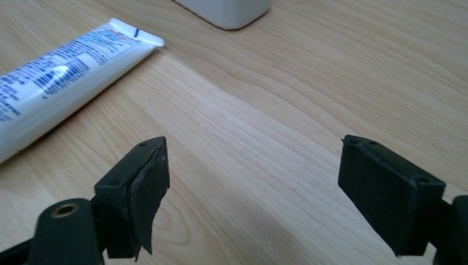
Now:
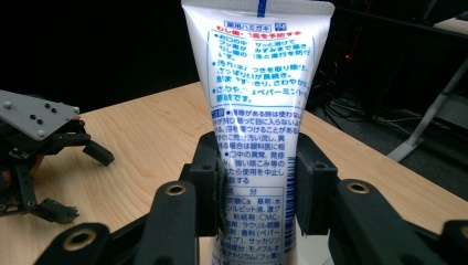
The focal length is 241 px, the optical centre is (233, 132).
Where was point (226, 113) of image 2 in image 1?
moved
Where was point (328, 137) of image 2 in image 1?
out of view
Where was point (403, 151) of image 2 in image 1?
out of view
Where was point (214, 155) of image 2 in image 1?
on the gripper
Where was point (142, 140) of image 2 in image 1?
out of view
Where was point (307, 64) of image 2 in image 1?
moved
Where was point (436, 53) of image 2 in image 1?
out of view
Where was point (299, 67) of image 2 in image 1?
moved
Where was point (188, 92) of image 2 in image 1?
out of view
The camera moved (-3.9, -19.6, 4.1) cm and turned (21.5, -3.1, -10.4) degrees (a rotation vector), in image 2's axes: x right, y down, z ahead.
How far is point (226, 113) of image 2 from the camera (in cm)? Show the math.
Same point in image 1: it moved, so can't triangulate
Estimated depth ≈ 8.3 cm
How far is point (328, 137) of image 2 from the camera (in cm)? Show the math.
Same point in image 1: out of view, so can't triangulate
Estimated depth ≈ 45.1 cm
